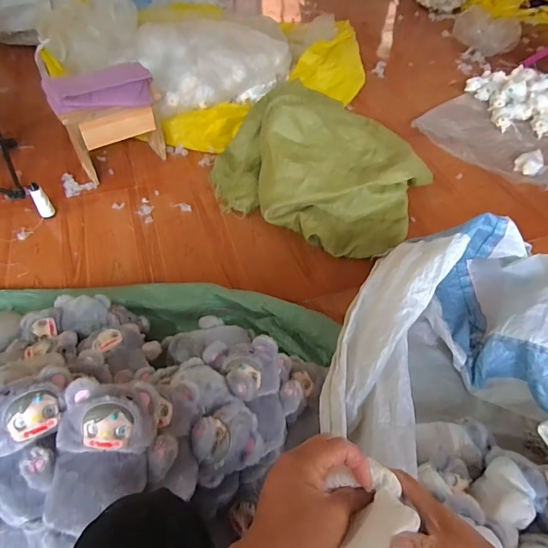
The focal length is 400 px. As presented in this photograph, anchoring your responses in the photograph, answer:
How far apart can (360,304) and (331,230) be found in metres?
0.339

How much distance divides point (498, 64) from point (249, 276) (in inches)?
69.48

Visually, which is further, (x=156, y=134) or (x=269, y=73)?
(x=269, y=73)

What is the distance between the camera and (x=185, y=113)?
1.357 metres

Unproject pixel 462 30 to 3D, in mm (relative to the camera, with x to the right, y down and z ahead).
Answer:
(930, -1202, 1964)

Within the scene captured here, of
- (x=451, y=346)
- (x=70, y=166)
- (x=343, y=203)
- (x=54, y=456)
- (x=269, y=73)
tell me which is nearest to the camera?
(x=54, y=456)

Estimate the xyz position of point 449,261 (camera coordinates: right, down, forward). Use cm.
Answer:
(33.9, -2.5, 76.8)

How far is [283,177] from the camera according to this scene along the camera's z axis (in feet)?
3.712

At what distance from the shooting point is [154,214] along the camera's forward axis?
1202 mm

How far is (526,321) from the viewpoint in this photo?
2.491 feet

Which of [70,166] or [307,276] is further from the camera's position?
[70,166]

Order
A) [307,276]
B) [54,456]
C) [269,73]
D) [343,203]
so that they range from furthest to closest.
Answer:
[269,73] > [343,203] > [307,276] > [54,456]

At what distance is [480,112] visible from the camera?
5.181 ft

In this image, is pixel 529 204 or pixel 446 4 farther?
pixel 446 4

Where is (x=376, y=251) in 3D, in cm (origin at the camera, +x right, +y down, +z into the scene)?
(28.1, -6.3, 109.4)

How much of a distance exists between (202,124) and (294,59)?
0.596 meters

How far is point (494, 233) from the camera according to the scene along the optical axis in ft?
2.694

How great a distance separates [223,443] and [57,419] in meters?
0.226

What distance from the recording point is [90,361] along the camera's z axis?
718 mm

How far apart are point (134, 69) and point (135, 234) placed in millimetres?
494

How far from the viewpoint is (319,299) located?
101.5 cm

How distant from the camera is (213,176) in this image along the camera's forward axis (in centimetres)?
131.5

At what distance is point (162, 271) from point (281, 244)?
0.334 metres
